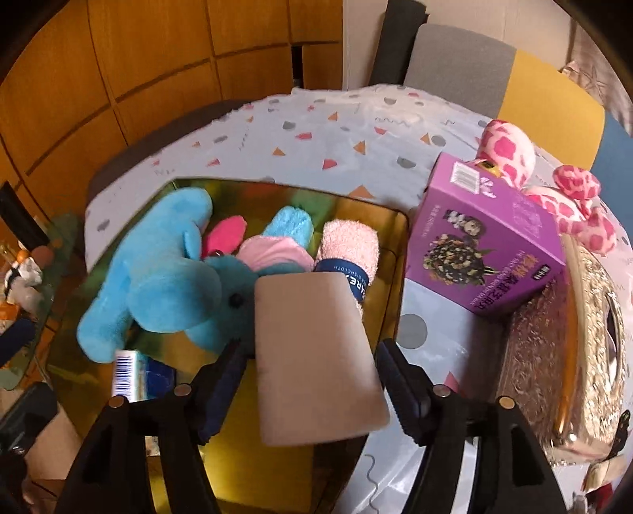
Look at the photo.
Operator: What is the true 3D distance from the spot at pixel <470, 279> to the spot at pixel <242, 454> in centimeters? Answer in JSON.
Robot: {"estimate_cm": 21.4}
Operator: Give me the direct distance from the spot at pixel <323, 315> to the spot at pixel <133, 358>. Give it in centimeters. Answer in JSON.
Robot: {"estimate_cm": 12.7}
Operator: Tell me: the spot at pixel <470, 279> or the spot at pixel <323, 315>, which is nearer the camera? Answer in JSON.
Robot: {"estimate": "spot at pixel <323, 315>"}
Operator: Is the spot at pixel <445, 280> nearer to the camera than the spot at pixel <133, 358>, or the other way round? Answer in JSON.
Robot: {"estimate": "spot at pixel <133, 358>"}
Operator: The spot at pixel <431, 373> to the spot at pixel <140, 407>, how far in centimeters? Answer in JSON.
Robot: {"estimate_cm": 18.6}
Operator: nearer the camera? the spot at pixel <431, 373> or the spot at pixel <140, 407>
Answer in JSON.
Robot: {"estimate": "spot at pixel <140, 407>"}
